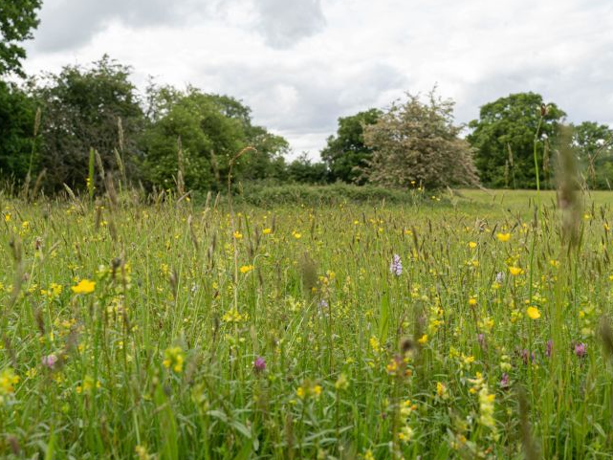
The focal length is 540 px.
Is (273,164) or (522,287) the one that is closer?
(522,287)

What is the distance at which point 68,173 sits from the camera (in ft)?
75.9

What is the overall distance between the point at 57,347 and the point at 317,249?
2.92m

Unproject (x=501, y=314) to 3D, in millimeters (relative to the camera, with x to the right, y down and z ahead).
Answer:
(1051, 453, 2802)

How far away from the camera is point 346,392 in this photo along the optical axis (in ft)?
6.80

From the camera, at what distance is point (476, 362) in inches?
85.0

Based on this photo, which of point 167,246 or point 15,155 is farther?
point 15,155

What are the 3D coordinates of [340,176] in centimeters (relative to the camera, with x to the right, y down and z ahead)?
(355, -542, 5417)

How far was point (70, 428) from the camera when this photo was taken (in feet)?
6.05

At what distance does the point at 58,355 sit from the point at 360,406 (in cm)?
107

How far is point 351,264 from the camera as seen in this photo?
4.21 m

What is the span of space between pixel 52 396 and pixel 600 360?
216 cm

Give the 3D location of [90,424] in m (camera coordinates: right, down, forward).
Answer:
(-0.65, 0.59, 1.70)

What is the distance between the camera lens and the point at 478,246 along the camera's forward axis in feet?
12.2

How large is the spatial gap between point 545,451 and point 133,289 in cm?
233

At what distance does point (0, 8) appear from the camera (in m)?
19.2

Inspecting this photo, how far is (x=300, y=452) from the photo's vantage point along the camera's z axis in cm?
164

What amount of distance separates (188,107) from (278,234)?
2780 cm

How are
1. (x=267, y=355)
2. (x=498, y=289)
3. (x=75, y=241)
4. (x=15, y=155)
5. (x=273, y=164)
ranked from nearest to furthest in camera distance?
(x=267, y=355) < (x=498, y=289) < (x=75, y=241) < (x=15, y=155) < (x=273, y=164)

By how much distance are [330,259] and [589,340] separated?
9.27ft

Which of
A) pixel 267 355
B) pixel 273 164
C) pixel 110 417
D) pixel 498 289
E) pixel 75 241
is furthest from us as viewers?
pixel 273 164

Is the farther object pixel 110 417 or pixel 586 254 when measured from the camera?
pixel 586 254

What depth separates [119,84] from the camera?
81.6 feet
